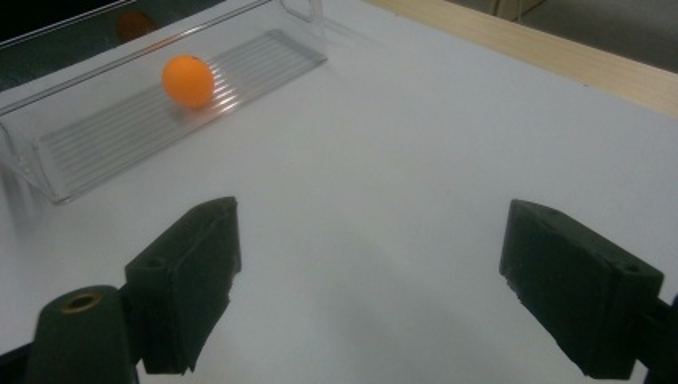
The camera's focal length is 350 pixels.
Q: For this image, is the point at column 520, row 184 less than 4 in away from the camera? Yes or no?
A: No
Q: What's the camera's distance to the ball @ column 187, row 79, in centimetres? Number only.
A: 27.5
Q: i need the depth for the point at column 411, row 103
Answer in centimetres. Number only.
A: 28.0
